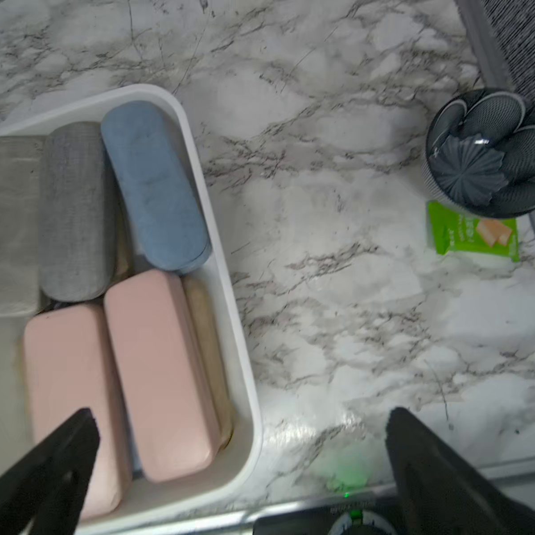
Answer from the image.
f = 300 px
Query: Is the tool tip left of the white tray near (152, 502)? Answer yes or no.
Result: No.
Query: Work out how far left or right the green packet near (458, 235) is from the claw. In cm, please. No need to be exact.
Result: 22 cm to the right.
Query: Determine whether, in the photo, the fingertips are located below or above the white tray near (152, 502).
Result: Above.
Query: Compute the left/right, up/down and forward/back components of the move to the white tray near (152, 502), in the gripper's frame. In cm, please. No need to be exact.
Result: 7 cm to the left, 19 cm down and 7 cm forward.
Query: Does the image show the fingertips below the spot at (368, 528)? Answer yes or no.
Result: No.
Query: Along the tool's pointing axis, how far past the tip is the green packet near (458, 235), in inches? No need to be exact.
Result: About 9 in.
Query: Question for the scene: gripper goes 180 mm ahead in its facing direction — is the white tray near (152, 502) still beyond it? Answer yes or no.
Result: No.
